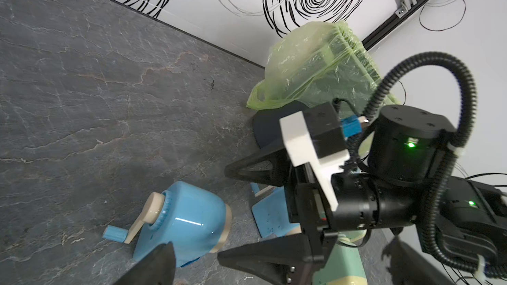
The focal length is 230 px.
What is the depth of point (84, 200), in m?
0.231
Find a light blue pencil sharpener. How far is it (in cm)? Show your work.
Location: (185, 216)
Edge pixels: (148, 197), (195, 260)
Size in pixels = √((195 - 148)² + (260 - 197)²) = 79 px
True size ≈ 7.7 cm
Depth = focal length × true size / size in pixels = 230 × 7.7 / 79 = 22.4 cm
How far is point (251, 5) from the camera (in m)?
0.559
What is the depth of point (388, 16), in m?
0.782
